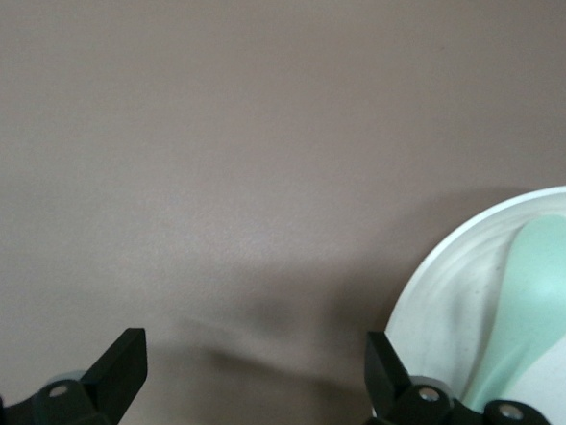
distant one of the spoon at [531, 304], point [410, 75]: point [410, 75]
